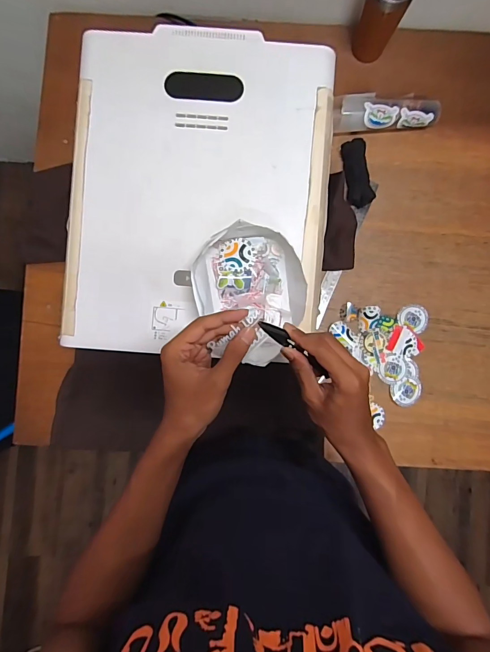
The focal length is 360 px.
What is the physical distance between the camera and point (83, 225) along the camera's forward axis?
1.841 feet

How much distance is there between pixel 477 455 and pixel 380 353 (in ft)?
0.931

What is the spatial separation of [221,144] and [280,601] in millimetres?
582

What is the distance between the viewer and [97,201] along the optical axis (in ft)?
1.839

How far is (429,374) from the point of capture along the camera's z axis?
72.6 centimetres

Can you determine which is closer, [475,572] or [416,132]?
[416,132]

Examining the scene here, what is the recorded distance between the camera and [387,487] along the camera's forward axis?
382mm

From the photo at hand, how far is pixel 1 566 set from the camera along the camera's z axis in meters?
1.499

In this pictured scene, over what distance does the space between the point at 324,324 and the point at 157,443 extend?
0.448 metres

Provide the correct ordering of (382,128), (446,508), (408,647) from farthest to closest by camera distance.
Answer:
(446,508), (382,128), (408,647)

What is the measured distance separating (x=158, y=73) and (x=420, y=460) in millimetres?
838

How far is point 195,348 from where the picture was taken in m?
0.374

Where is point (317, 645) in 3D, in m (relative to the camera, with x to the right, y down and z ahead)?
(0.051, 0.224, 0.250)

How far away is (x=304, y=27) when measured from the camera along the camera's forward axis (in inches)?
29.44

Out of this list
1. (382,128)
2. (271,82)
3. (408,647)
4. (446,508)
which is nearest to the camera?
(408,647)

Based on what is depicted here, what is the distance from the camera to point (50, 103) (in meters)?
0.724

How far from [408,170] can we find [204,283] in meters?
0.514

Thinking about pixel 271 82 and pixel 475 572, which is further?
pixel 475 572

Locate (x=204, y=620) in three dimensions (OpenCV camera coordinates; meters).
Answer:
(-0.029, 0.212, 0.256)

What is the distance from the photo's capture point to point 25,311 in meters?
0.717

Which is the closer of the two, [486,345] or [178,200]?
[178,200]

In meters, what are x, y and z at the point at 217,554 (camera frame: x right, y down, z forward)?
(-0.026, 0.216, 0.336)

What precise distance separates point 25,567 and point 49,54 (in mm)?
1801
